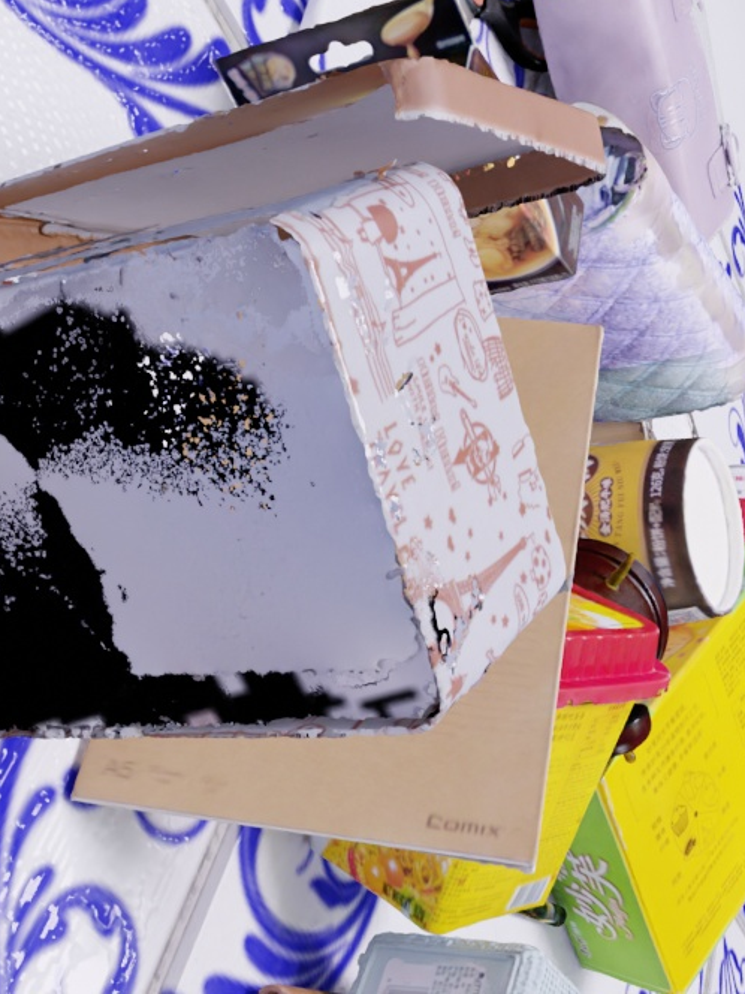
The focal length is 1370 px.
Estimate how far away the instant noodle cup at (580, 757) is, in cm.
54.2
